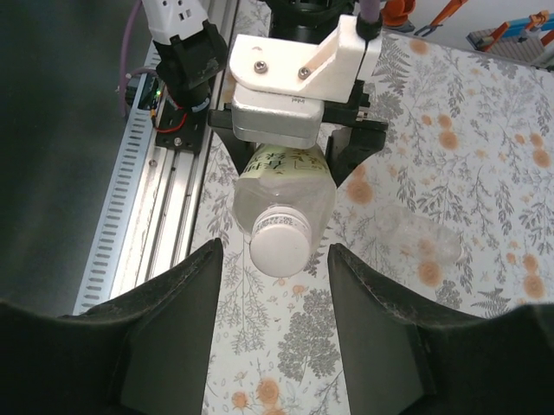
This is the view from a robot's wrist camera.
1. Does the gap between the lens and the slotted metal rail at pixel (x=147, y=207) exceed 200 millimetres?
yes
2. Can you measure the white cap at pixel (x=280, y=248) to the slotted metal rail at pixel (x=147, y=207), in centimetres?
39 centimetres
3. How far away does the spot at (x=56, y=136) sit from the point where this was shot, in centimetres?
51 centimetres
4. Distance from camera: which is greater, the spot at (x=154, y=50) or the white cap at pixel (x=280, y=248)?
the spot at (x=154, y=50)
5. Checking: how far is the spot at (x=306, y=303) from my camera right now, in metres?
0.50 metres
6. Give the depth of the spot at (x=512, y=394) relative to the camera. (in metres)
0.04 metres
